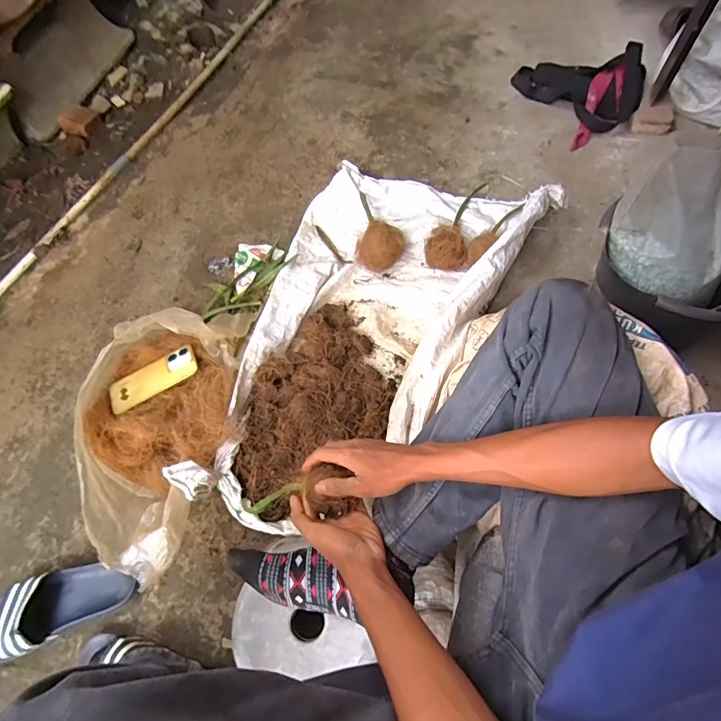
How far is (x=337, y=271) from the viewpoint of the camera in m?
0.960

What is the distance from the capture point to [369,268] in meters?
0.948

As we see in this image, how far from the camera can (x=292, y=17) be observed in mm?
1445

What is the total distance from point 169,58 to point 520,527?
1584 mm

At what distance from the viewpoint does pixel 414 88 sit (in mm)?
1250

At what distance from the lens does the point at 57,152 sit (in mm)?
1176

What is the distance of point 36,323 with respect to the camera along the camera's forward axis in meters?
0.972

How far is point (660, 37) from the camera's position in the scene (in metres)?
1.225

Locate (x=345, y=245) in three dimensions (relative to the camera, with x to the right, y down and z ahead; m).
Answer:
(-0.035, -0.267, 1.015)

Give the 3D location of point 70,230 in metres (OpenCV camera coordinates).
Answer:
(-0.721, -0.323, 1.083)

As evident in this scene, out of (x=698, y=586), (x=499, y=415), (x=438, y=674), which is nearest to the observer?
(x=698, y=586)

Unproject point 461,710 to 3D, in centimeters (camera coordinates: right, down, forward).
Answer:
(7.8, 27.1, 33.8)

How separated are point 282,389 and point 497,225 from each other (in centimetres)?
59.5

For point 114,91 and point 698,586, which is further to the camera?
point 114,91

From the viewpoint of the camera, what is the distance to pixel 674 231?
68.0 centimetres

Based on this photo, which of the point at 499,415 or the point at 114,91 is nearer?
the point at 499,415

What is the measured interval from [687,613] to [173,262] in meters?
1.057

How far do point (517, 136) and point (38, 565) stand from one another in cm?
137.6

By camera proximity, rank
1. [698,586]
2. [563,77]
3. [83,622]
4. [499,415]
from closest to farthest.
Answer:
[698,586]
[499,415]
[83,622]
[563,77]

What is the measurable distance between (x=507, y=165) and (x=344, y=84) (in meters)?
0.562

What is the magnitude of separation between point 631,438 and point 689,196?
0.467 m

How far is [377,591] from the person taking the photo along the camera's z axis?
1.477 ft

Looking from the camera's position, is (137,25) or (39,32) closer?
(39,32)
